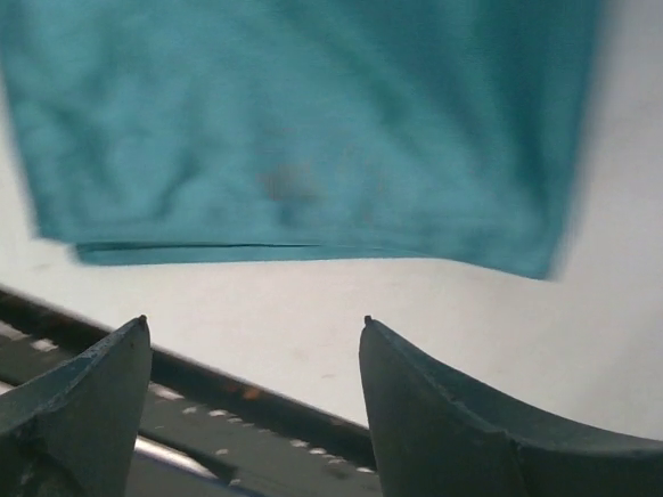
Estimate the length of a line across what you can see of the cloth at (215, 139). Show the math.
Real span ≈ 24.8 cm
Opposite edges: (16, 139), (578, 139)
Span in the image = 578 - 16 = 562 px
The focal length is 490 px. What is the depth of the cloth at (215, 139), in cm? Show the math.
Depth = focal length × real span / span in the image = 490 × 24.8 / 562 = 21.6 cm
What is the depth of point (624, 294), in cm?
23.5
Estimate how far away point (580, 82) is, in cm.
19.2
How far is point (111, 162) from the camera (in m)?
0.230
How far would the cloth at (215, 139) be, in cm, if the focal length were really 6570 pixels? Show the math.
Depth = focal length × real span / span in the image = 6570 × 24.8 / 562 = 289.9 cm
